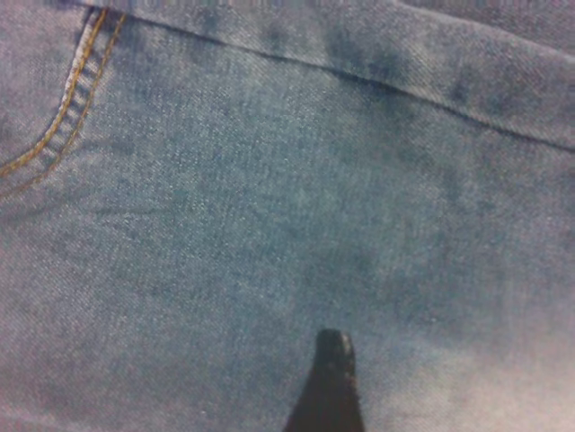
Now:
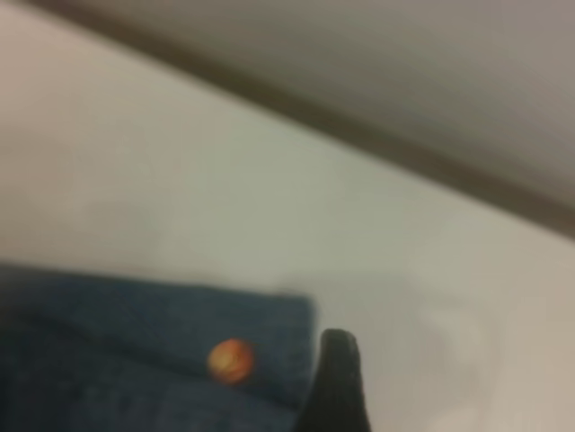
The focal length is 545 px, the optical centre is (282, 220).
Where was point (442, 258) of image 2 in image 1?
out of view
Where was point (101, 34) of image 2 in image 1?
out of view
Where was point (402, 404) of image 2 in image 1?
out of view
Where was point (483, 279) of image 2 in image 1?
out of view
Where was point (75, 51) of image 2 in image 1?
out of view
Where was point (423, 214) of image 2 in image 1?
out of view
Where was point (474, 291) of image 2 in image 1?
out of view
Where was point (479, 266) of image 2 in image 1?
out of view
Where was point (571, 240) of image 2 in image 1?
out of view
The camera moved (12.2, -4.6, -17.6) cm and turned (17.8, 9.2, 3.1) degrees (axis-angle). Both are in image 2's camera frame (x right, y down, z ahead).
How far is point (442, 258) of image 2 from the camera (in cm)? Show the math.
Match in image 1: out of view, so can't triangulate
Depth ≈ 41.3 cm
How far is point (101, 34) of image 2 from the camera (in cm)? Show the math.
Match in image 1: out of view, so can't triangulate
Depth ≈ 44.1 cm
